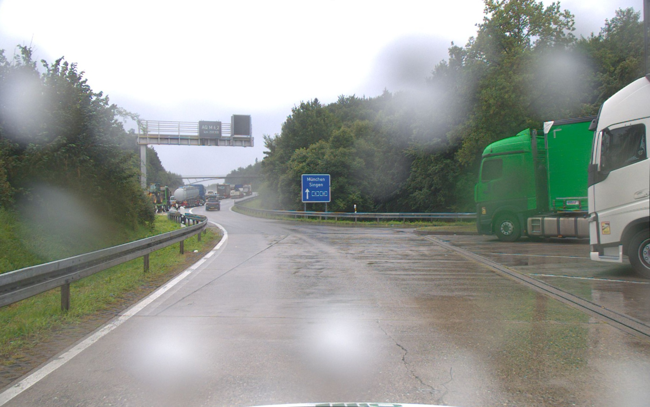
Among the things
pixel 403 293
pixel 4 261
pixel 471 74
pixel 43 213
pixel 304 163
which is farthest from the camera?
pixel 304 163

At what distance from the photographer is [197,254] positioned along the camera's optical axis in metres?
15.1

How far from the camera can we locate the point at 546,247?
61.7ft

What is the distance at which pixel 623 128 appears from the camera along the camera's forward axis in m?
10.9

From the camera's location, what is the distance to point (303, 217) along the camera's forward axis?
4447 centimetres

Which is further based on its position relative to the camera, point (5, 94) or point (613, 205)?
point (5, 94)

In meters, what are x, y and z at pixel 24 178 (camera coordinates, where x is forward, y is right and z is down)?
(14.96, -8.37, -0.57)

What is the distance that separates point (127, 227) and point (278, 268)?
1161 centimetres

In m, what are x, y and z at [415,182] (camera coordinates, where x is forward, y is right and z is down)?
(53.45, 8.29, -1.61)

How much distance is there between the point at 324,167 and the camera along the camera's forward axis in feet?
167

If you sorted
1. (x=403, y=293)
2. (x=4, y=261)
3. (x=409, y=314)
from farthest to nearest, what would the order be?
(x=4, y=261)
(x=403, y=293)
(x=409, y=314)

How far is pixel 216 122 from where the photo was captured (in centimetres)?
4304

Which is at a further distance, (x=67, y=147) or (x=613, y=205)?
(x=67, y=147)

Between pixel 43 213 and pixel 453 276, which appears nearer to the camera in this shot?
pixel 453 276

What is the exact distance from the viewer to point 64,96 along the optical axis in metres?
16.3

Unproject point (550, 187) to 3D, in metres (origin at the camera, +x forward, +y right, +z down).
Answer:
(18.86, 7.60, -0.41)

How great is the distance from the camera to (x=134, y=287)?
9.22 meters

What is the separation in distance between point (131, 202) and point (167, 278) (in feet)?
40.2

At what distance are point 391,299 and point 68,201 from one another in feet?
42.7

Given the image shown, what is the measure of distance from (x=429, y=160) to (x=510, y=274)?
1595 inches

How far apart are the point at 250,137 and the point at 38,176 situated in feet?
95.3

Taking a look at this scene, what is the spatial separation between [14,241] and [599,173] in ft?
41.4

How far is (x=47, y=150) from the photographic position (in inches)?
590
